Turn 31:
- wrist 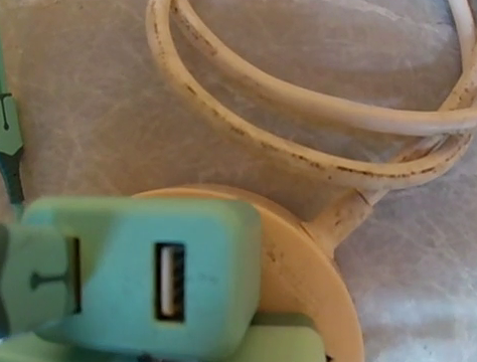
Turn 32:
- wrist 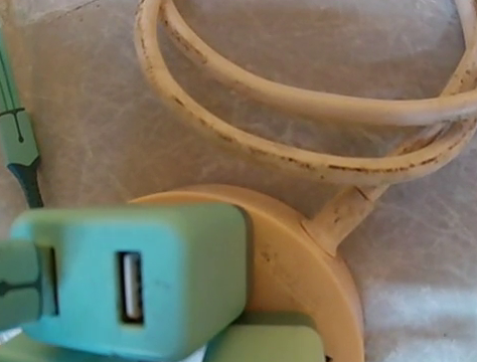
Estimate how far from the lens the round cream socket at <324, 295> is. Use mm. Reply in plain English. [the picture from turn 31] 104 mm or so.
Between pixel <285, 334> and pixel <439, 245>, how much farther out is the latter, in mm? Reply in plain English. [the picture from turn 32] The gap is 31 mm.
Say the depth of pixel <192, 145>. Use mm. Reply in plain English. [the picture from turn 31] Looks like 138 mm.
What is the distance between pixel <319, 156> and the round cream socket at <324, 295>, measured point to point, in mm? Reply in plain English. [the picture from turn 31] 39 mm
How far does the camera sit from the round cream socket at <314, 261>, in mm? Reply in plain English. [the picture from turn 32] Somewhere near 104 mm.
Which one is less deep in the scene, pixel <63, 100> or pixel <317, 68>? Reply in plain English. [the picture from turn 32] Pixel <317, 68> is nearer the lens.
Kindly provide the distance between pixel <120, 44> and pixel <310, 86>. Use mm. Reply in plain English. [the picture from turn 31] roughly 68 mm
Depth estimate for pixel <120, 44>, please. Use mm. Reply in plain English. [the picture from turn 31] 140 mm, roughly.
